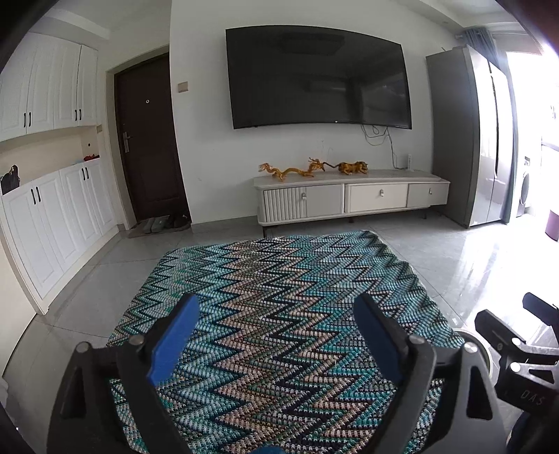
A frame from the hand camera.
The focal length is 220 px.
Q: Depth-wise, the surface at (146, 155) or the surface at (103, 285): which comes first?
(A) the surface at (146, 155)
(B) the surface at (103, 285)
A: (B) the surface at (103, 285)
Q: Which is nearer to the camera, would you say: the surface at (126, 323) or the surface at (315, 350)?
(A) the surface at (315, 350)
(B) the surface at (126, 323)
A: (A) the surface at (315, 350)
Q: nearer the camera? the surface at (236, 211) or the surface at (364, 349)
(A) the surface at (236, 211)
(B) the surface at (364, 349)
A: (B) the surface at (364, 349)
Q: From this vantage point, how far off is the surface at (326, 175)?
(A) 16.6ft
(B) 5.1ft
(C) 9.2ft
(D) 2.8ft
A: (B) 5.1ft
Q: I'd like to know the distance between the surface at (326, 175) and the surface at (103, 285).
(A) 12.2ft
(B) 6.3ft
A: (B) 6.3ft
